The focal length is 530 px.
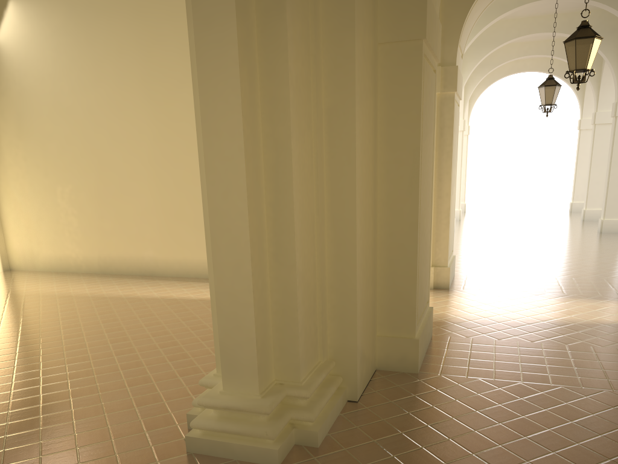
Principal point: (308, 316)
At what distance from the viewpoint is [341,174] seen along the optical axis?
4.93 m

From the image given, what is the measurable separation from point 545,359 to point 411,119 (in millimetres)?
3329

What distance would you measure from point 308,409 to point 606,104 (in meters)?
20.3

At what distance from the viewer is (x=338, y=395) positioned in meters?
5.32

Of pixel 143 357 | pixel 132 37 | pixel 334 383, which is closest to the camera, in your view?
pixel 334 383

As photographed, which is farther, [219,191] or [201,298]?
[201,298]

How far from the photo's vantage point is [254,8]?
403 cm

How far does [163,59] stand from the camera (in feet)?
36.1

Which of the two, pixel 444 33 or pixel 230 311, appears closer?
pixel 230 311

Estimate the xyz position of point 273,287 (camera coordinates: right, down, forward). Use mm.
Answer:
(-315, -250, 4631)

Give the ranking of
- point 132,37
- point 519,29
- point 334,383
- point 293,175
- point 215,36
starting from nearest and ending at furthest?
point 215,36 → point 293,175 → point 334,383 → point 132,37 → point 519,29

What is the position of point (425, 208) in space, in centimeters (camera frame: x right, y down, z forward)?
(141, -129, 636)

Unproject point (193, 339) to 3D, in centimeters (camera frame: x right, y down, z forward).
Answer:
(-169, 34, 772)

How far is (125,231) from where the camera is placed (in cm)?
1243

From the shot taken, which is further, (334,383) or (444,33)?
(444,33)

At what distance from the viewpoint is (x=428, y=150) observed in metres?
6.25

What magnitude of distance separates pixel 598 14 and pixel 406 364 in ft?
50.6

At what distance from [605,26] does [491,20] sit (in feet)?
16.3

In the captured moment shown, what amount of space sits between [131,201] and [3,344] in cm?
533

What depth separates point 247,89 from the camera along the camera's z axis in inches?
158

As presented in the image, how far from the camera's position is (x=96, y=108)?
11.8 m

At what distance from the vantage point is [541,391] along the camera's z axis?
5.63 metres

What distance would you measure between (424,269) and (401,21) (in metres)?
2.76
